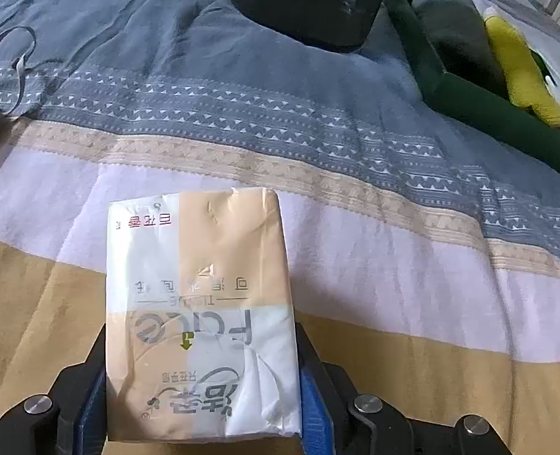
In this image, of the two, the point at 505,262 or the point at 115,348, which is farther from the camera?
the point at 505,262

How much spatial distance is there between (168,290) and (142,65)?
0.17 metres

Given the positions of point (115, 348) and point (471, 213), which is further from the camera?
point (471, 213)

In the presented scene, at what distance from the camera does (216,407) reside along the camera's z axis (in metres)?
0.08

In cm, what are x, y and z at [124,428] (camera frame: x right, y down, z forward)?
(-3.5, 4.8, 7.7)

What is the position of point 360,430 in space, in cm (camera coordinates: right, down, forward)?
(1.9, 4.2, 7.1)

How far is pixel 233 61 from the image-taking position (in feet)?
0.73

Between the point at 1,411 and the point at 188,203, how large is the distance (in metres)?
0.10

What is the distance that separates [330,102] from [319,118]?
0.02 metres

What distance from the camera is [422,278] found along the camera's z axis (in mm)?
169

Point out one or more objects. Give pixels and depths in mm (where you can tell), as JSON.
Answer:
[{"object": "grey roll", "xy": [455, 31], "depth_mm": 265}, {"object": "soft tissue pack", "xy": [197, 306], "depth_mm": 93}, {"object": "yellow cloth", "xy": [521, 67]}, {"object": "dark green tray", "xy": [503, 104], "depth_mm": 243}]

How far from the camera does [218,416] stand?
0.271 ft

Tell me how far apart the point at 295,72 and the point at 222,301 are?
0.592 feet

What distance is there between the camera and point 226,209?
10.6 cm

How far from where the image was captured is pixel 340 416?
73 millimetres

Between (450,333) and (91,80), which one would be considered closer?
(450,333)

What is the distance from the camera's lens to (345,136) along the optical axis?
0.21 metres

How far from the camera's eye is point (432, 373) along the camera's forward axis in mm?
145
